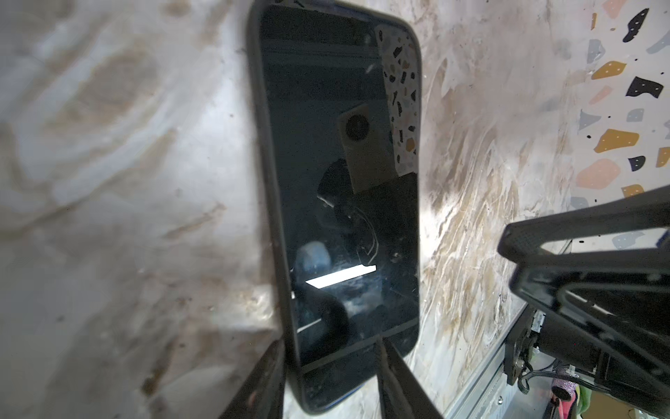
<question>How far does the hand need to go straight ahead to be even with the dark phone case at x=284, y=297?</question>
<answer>0.3in</answer>
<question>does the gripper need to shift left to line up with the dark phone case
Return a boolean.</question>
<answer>true</answer>
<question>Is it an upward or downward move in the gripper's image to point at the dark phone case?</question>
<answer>up</answer>
